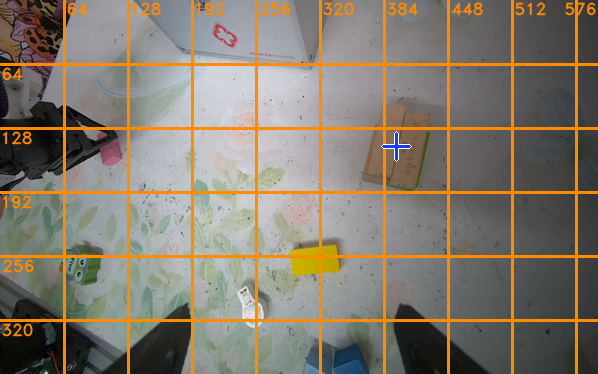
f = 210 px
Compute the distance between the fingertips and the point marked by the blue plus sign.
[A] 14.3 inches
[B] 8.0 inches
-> [B] 8.0 inches
